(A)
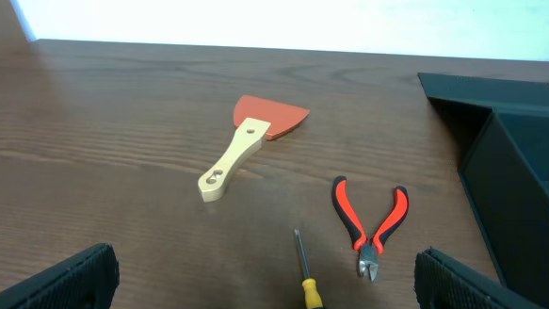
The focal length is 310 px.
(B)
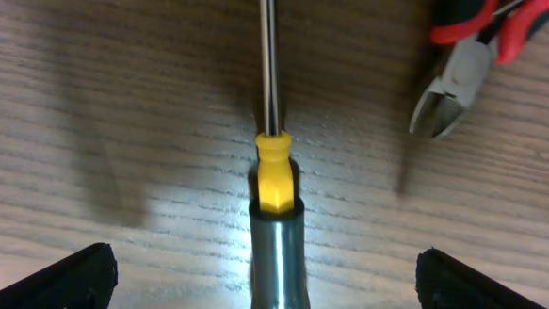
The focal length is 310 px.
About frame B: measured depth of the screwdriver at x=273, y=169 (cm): 9.2
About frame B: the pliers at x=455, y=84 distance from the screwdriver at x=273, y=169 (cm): 5.7
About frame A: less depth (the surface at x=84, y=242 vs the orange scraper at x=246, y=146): surface at x=84, y=242
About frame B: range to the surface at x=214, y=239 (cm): 11.5
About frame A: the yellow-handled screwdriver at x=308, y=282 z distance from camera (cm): 23.2
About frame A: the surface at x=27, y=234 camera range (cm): 27.0
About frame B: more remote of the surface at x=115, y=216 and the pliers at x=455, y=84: surface at x=115, y=216
